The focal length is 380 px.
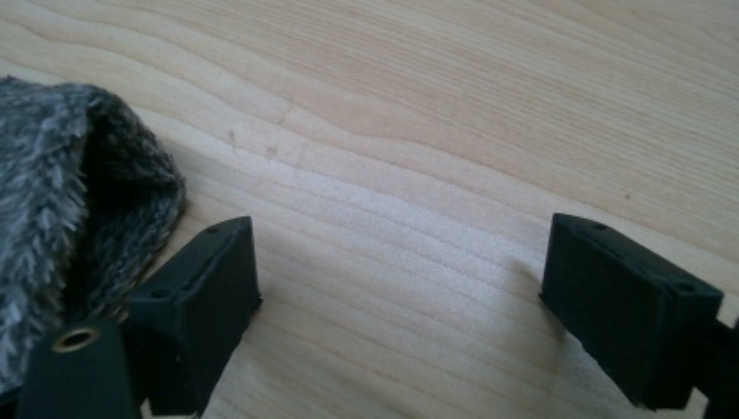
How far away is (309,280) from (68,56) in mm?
135

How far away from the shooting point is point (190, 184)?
0.12 metres

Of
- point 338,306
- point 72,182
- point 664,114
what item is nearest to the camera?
point 72,182

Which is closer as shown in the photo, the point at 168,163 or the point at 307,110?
the point at 168,163

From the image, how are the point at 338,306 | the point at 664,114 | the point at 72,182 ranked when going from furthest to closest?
1. the point at 664,114
2. the point at 338,306
3. the point at 72,182

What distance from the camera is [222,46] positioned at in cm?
15.1

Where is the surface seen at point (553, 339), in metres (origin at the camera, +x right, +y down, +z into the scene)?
(0.049, 0.034, 0.099)

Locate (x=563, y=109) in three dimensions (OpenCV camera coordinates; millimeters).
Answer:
(70, -36, 136)

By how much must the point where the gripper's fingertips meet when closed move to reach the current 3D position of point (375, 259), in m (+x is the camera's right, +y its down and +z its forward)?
(-0.007, 0.008, -0.003)

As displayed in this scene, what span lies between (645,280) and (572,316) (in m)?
0.02

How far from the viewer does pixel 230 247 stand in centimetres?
7.6

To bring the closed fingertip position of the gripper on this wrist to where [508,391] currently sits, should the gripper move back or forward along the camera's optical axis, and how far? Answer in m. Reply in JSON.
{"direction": "back", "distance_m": 0.019}

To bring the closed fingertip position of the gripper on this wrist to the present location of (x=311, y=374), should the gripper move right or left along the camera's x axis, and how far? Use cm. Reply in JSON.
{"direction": "left", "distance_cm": 2.3}

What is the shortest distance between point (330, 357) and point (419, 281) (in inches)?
1.23

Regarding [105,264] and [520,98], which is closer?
[105,264]

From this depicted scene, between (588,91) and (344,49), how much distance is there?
9.4 cm

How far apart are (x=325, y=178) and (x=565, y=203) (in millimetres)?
76

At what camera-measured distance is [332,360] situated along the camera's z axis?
0.318 ft

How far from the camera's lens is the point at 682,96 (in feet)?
0.46

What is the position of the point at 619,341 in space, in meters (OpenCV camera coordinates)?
(0.045, 0.024, 0.068)

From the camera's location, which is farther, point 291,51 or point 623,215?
point 291,51

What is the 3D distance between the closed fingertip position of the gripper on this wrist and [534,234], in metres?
0.04

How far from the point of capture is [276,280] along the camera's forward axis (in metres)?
0.11

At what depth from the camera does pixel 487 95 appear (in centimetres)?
13.9

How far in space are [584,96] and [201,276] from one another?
5.58 inches

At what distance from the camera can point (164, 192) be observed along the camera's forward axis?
11.4 cm

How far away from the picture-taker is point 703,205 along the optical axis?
11.8 cm
